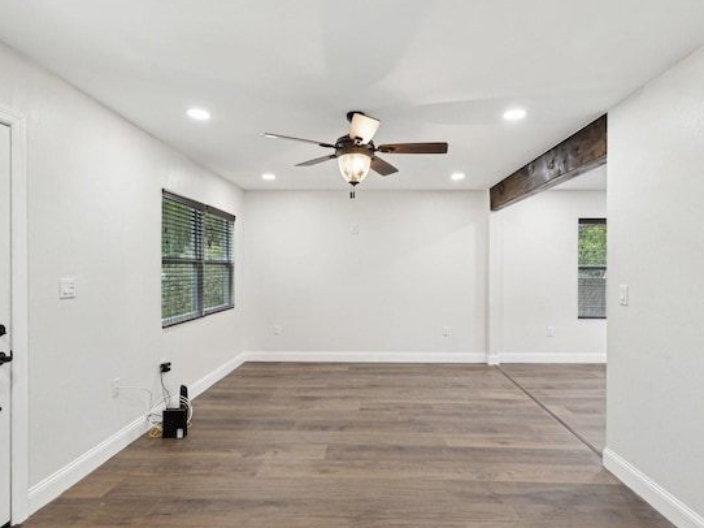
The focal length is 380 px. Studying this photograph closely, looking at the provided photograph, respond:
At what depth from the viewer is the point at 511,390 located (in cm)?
408

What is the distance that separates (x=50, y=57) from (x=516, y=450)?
148 inches

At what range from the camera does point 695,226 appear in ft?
5.98

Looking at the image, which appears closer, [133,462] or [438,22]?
[438,22]

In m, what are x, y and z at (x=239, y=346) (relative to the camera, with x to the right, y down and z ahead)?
(-1.52, 1.14, 5.27)

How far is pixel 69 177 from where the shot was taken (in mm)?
2412

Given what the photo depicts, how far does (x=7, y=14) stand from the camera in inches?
68.6

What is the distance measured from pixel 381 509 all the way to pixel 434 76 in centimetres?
242

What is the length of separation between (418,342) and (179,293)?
314cm

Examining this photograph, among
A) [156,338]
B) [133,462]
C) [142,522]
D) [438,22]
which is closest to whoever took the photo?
[438,22]

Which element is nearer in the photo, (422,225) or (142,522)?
(142,522)

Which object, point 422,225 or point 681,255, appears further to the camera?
point 422,225

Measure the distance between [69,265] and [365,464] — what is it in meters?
2.25

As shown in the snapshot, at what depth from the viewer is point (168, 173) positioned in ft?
11.5

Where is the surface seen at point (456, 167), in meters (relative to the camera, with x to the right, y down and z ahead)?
(1.14, -1.04, 4.10)

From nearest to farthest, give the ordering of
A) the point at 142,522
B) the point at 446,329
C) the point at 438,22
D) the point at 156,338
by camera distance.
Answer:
1. the point at 438,22
2. the point at 142,522
3. the point at 156,338
4. the point at 446,329

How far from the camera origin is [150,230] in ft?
10.6

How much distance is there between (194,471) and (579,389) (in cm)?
390

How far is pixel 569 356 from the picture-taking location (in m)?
5.20

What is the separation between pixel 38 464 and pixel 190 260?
7.18 feet

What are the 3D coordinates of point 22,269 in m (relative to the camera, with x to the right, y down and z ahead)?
(-1.70, 0.03, 2.06)

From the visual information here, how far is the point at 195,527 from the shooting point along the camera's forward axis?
1960 millimetres

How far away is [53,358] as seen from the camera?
2254 millimetres
